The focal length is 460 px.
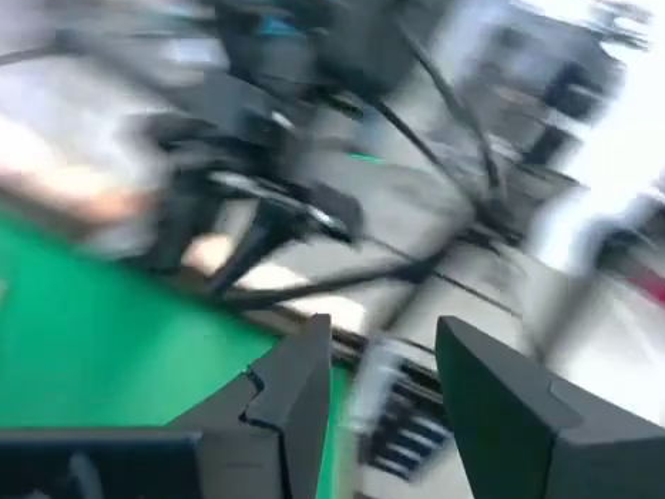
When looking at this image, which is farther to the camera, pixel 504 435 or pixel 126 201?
pixel 126 201

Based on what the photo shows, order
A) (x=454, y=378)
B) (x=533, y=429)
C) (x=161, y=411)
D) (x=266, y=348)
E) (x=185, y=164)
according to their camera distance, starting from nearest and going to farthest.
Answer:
(x=533, y=429)
(x=454, y=378)
(x=185, y=164)
(x=161, y=411)
(x=266, y=348)

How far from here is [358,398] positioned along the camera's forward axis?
30.37 inches

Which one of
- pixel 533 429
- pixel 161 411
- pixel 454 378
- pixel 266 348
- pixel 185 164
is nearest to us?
pixel 533 429

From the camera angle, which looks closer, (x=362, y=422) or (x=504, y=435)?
(x=504, y=435)

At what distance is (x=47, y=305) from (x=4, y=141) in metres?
0.35

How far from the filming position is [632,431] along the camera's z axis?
55mm

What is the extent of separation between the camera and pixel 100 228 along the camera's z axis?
765mm

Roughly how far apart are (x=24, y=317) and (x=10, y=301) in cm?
3.0

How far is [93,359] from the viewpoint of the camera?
61.8 centimetres

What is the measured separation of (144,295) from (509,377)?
0.76m

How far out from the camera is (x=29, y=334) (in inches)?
23.43

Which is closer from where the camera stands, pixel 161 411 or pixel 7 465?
pixel 7 465

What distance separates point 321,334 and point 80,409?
0.58 meters

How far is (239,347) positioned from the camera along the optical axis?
770 mm

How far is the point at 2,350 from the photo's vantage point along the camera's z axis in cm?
56.0

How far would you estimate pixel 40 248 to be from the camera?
27.63 inches

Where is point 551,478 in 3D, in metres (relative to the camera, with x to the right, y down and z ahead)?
(0.028, 0.029, 0.057)

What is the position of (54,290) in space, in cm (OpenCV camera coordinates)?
(-39.8, 5.8, 66.6)

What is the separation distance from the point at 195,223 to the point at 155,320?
16.32 inches

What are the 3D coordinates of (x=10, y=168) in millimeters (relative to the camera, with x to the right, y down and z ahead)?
(-527, -132, 762)

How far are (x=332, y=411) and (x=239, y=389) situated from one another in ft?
2.35

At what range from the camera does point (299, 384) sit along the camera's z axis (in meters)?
0.07
